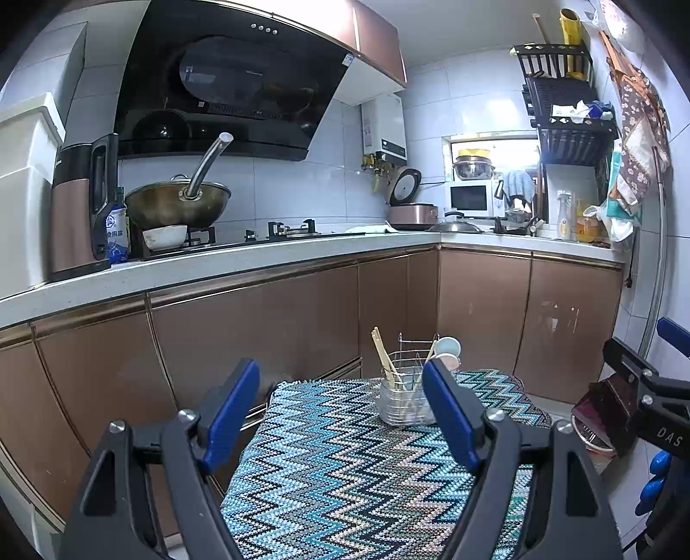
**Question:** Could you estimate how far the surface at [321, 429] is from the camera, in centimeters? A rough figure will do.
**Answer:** 46

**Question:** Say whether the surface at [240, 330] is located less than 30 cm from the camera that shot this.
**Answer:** No.

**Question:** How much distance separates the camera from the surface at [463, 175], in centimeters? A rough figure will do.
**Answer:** 148

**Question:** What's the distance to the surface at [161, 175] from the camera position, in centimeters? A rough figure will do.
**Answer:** 77

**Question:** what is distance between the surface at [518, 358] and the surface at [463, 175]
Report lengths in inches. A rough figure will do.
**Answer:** 46

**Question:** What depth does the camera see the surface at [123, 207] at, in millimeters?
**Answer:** 506

